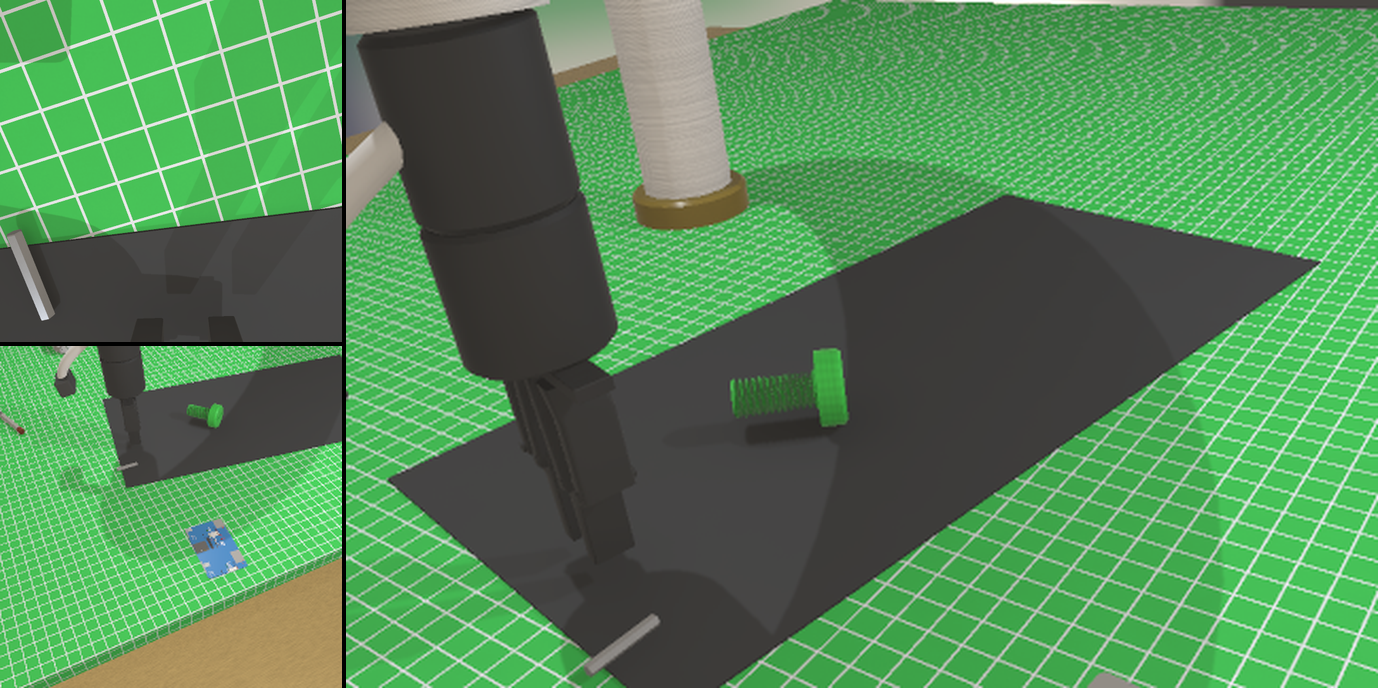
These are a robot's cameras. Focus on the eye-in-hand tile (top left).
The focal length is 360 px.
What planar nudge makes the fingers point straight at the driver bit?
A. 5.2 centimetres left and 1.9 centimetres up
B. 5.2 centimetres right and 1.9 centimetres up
A

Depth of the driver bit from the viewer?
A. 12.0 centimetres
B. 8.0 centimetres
A

